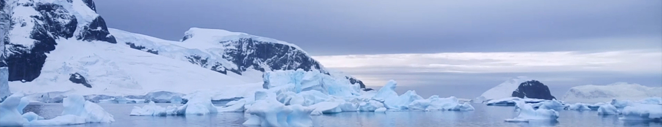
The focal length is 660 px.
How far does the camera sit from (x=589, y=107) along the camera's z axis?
5000 centimetres

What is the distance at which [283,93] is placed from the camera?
3116cm

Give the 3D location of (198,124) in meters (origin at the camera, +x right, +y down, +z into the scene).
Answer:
(-4.95, 2.30, 24.52)

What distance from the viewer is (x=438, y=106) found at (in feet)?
147

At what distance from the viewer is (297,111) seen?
71.4 feet

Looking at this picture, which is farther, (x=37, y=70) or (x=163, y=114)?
(x=37, y=70)

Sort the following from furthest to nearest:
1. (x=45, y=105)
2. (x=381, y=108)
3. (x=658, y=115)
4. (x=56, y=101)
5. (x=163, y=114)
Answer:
(x=56, y=101) > (x=45, y=105) > (x=381, y=108) > (x=163, y=114) > (x=658, y=115)

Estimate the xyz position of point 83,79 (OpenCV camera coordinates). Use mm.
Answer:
(-28906, 1916, 76750)

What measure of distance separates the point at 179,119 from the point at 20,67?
57.5 meters

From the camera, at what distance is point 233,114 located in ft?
115

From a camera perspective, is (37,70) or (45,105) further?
(37,70)

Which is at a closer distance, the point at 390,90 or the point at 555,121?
the point at 555,121

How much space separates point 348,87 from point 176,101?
28.8 m

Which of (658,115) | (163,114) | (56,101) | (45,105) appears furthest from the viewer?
(56,101)

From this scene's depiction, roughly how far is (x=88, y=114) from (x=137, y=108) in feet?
30.0

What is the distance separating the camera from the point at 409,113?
38781 mm

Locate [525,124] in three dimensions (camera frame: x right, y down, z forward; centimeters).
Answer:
(748, 236, 2517)

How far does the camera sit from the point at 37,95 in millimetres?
66062

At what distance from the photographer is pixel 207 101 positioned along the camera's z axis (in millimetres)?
35438

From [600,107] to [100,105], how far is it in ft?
130

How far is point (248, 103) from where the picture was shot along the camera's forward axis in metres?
39.3

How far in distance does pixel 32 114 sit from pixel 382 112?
2162 cm

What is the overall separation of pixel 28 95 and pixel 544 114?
176 feet
